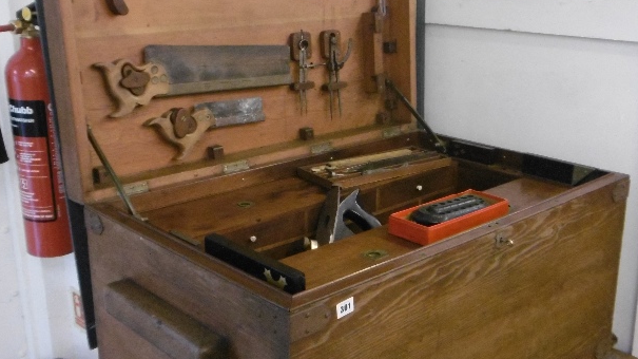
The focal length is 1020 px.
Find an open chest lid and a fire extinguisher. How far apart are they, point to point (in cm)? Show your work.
Open chest lid: pixel (217, 22), depth ≈ 235.5 cm
Fire extinguisher: pixel (25, 134), depth ≈ 233.5 cm
Difference across the image ≈ 51.0 cm
Depth difference = 235.5 - 233.5 = 2.0 cm
Total distance = sqrt(difference across the image^2 + depth difference^2) = sqrt(51.0^2 + 2.0^2) = 51.0 cm
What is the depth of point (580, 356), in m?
2.379
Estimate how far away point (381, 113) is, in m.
2.748
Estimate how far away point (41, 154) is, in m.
2.346
